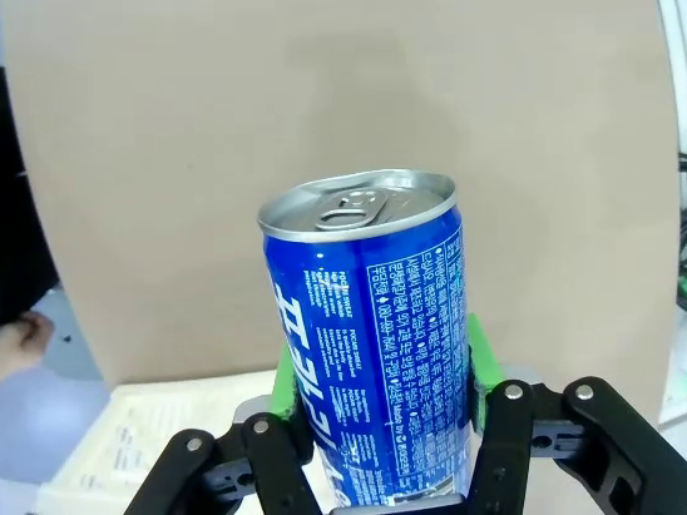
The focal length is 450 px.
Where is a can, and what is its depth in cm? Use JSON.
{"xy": [364, 246], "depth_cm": 9.4}
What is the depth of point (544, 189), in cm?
34.9
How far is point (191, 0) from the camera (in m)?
0.313
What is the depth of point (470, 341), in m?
0.130
